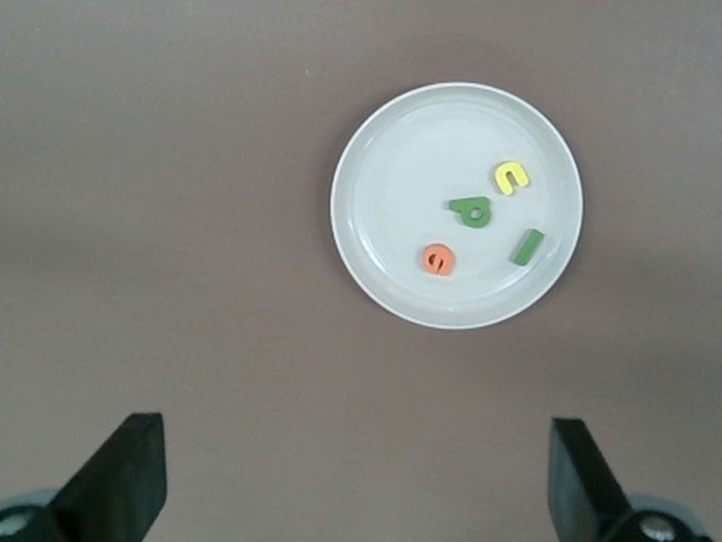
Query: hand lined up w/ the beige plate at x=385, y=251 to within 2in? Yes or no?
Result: yes
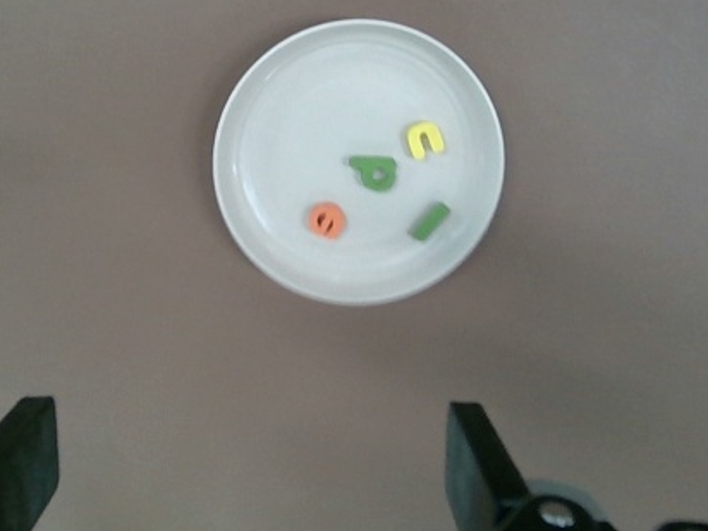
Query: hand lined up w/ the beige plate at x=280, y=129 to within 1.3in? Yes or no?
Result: no
